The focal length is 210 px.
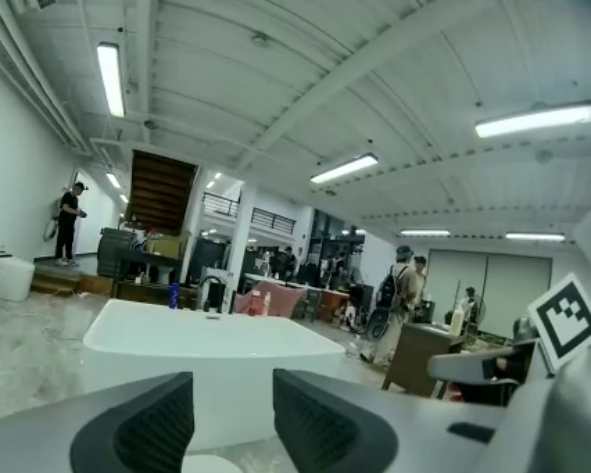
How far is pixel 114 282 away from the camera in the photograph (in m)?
2.08

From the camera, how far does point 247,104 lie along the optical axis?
2.34 metres

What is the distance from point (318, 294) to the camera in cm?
479.6

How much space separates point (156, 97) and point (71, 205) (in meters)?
2.53

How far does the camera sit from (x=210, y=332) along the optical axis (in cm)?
97.8

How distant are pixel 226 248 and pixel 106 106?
10.237ft

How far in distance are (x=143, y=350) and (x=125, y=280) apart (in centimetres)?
262.1

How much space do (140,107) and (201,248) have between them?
2.44m

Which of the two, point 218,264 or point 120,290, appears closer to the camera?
point 120,290

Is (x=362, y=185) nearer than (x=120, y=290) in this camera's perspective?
No

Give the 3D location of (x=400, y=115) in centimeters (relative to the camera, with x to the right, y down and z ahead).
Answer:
(119.4, -133.1, 221.2)

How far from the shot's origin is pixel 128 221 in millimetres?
3442

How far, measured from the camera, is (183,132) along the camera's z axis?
2850mm

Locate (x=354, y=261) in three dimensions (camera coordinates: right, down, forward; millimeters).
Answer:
(1727, 693, 6197)

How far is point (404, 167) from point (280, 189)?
2274 millimetres

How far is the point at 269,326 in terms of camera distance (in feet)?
4.56

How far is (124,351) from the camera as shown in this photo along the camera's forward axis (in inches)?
19.25

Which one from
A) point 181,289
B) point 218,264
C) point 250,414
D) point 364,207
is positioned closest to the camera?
point 250,414

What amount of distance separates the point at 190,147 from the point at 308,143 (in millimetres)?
1964

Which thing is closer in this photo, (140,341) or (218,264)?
(140,341)

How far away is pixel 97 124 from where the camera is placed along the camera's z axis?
225.6 cm

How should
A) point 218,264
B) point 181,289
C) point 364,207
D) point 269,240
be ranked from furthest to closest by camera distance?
point 269,240 > point 364,207 > point 218,264 > point 181,289

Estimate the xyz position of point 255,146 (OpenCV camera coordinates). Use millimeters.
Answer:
(-543, -1378, 3078)
